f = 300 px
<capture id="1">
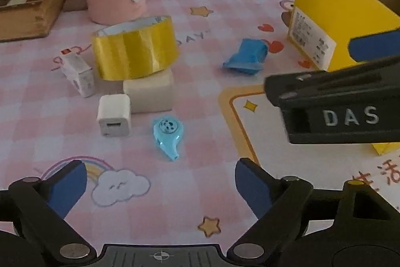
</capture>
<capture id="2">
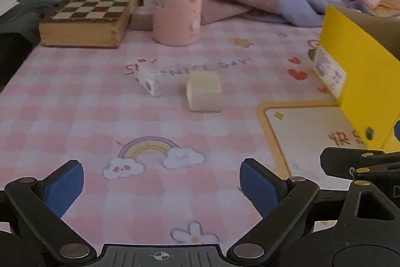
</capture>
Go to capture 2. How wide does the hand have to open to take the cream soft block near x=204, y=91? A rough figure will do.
Maybe 4cm.
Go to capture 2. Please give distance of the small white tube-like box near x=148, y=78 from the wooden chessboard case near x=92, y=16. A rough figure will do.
Estimated: 18cm.
